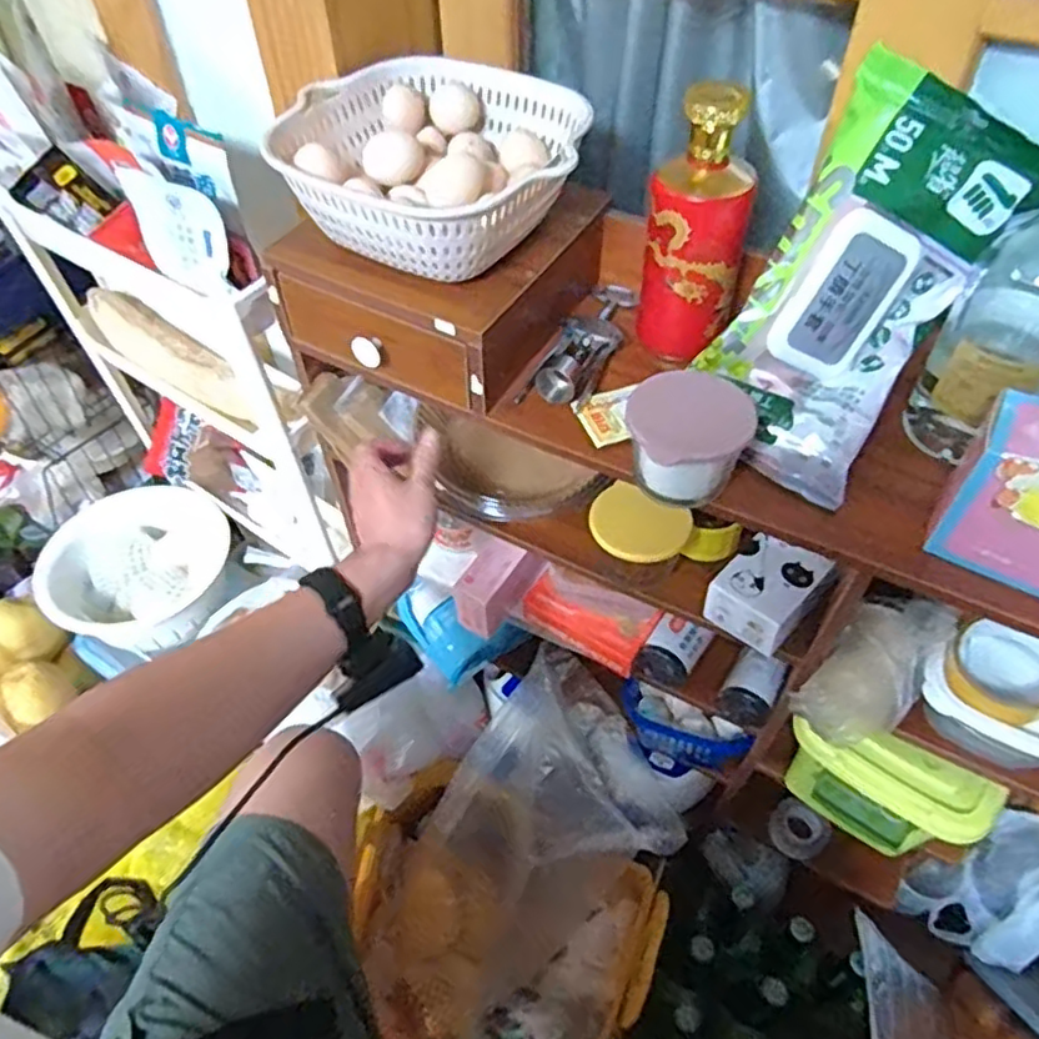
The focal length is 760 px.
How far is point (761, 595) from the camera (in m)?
0.663
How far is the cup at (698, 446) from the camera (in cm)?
57.7
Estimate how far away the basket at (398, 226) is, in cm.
63.8
